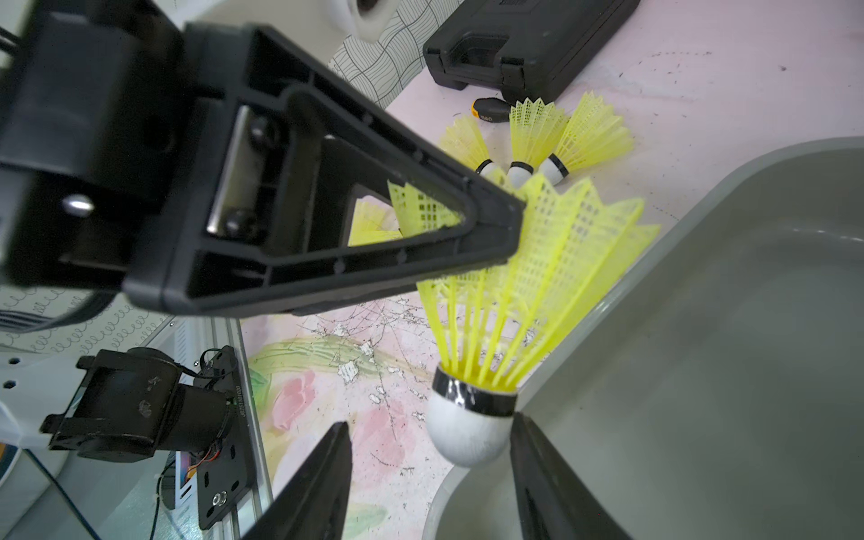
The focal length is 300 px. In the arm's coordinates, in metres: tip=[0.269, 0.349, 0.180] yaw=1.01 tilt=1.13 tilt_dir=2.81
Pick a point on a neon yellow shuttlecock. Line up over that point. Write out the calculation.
Neon yellow shuttlecock: at (595, 139)
Where the gripper would land: (429, 436)
Error right in the image ≈ 0.110 m
Error up in the image ≈ 0.230 m
Image right, in the arm's axes = (cos(yaw), sin(yaw)) = (cos(1.01), sin(1.01)) = (0.532, 0.847)
Image up, in the arm's axes = (-sin(yaw), cos(yaw)) = (-0.847, 0.532)
Move = error right * image right + error up * image up = 0.110 * (0.532, 0.847) + 0.230 * (-0.847, 0.532) = (-0.136, 0.216) m
Goal = tip + move = (0.269, 0.349) + (-0.136, 0.216) = (0.133, 0.565) m
Length of the move = sqrt((-0.136)^2 + 0.216^2) = 0.255 m
Lined up already (within 0.02 m)? 0.255 >= 0.02, so no
